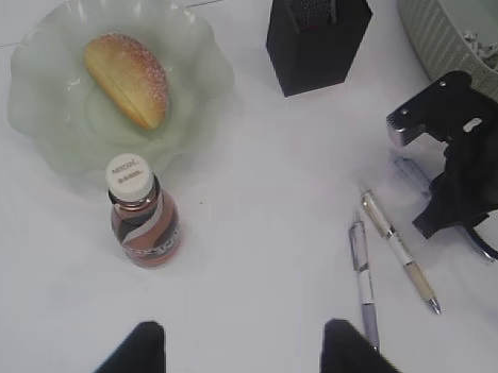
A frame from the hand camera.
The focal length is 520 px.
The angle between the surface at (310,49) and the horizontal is 88°.
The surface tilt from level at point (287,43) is 88°.
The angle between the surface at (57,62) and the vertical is 36°.
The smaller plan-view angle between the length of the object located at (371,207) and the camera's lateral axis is 62°.
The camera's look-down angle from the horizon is 67°.
